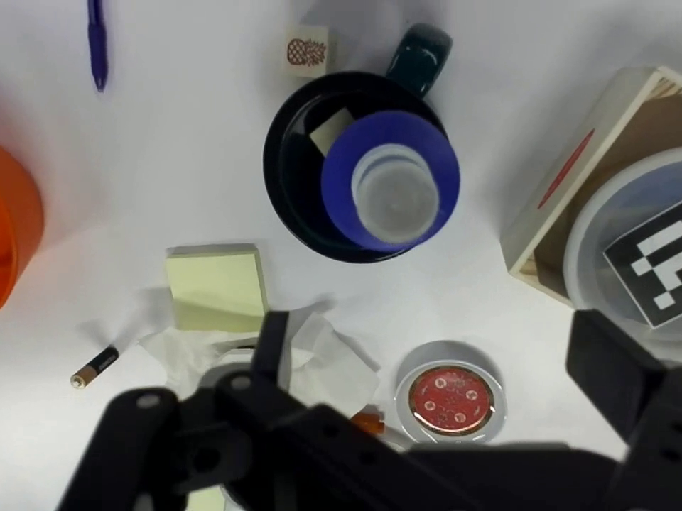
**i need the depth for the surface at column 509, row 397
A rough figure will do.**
41 centimetres

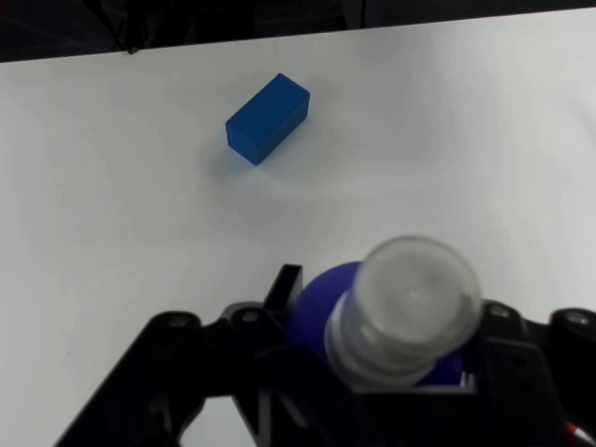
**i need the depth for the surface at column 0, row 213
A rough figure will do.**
32 centimetres

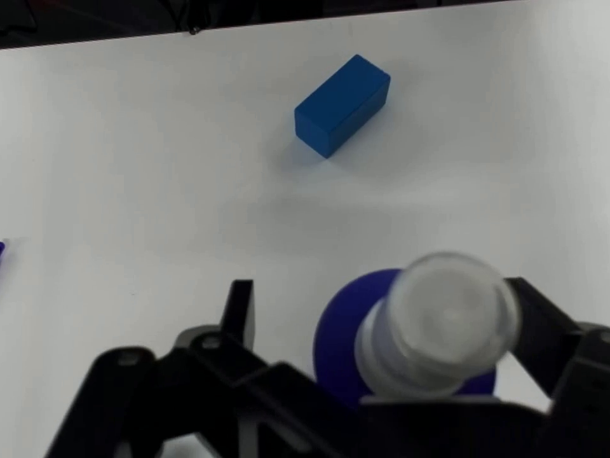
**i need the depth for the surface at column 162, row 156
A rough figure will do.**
32 centimetres

